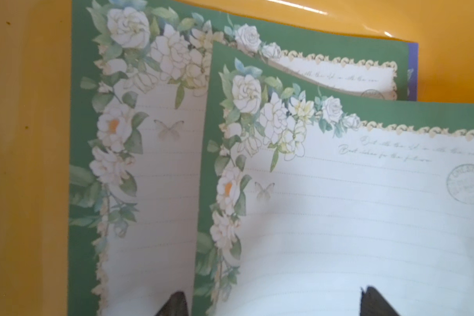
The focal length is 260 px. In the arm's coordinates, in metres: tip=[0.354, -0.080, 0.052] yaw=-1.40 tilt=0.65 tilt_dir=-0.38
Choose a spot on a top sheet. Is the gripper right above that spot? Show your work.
Top sheet: at (353, 215)
Where the gripper would land: (252, 271)
Gap right in the image ≈ 0.051 m
Gap up in the image ≈ 0.022 m
Image right, in the arm's axes = (cos(yaw), sin(yaw)) = (cos(-1.40), sin(-1.40)) = (0.170, -0.985)
Image up, in the arm's axes = (-sin(yaw), cos(yaw)) = (0.985, 0.170)
Move = gap right · image right + gap up · image up = 0.051 · (0.170, -0.985) + 0.022 · (0.985, 0.170) = (0.030, -0.046) m
Target = tip + move = (0.354, -0.080) + (0.030, -0.046) = (0.384, -0.126) m
Length of the move = √(0.030² + (-0.046)²) = 0.055 m
Lined up (within 0.02 m)? 0.055 ≥ 0.02, so no
